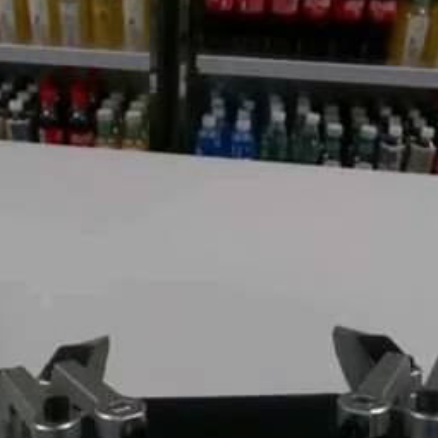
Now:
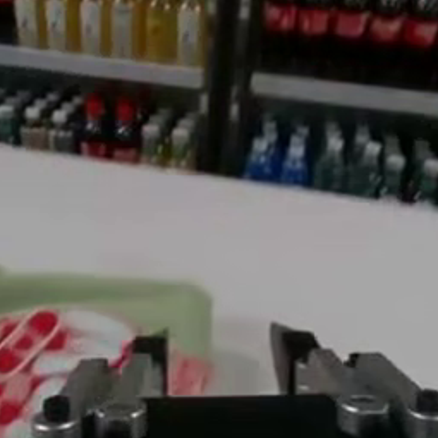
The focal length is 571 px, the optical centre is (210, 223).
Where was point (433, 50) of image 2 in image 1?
[362, 23]
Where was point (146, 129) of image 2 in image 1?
[100, 113]
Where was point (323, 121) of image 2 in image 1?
[267, 94]
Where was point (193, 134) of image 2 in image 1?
[145, 115]
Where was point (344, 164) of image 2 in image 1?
[288, 133]
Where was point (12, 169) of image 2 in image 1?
out of view
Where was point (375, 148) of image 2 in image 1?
[315, 117]
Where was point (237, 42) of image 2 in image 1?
[181, 24]
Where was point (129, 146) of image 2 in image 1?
[85, 130]
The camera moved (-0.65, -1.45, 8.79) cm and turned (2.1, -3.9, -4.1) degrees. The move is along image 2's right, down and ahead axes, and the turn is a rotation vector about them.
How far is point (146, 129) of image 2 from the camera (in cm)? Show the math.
Same point in image 1: (100, 113)
Lens distortion: small
Without the rotation = (100, 113) rotated by (-2.1, 3.9, 4.1) degrees = (148, 129)
Parallax in x = 148 - 146 = 2 px, too small to triangulate
Depth by eye ≈ 131.7 cm
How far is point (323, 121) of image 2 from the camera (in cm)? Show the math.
Same point in image 1: (267, 94)
Lens distortion: small
Without the rotation = (267, 94) rotated by (-2.1, 3.9, 4.1) degrees = (314, 120)
Parallax in x = 314 - 323 = -9 px, too small to triangulate
Depth by eye ≈ 142.6 cm
